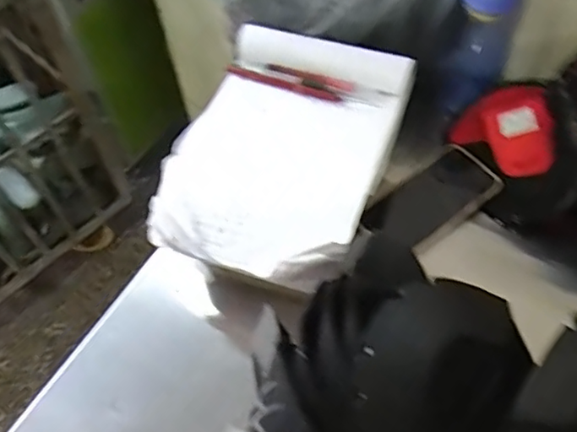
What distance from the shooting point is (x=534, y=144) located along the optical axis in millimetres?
671

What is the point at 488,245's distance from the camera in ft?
2.673

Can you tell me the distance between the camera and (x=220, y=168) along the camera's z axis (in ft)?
1.955

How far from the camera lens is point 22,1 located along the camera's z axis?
94.7 centimetres

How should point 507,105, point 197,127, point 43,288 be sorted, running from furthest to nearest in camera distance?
1. point 43,288
2. point 507,105
3. point 197,127

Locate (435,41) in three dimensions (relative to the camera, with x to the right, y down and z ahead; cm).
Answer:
(16.4, -19.5, 66.8)

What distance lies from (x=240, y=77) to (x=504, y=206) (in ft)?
1.065

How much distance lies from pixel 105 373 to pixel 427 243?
0.358 m

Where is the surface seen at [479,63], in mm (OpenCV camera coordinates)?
(226, -181, 708)

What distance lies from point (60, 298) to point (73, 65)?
2.172ft

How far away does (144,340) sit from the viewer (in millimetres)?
609

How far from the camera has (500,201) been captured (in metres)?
0.661

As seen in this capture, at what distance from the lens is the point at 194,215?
57.2 centimetres

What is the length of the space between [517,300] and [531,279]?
0.110m

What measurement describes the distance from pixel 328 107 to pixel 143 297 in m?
0.279

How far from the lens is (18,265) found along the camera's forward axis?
4.249ft

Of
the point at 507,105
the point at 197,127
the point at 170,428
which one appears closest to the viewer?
the point at 170,428

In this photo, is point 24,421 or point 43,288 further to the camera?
point 43,288

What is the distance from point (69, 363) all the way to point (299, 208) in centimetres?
28.0

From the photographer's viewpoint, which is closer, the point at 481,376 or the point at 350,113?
the point at 481,376

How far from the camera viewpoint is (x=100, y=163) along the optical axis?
1.282 m

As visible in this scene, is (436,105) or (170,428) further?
(436,105)

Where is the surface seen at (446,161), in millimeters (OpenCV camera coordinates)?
(229, -79, 868)
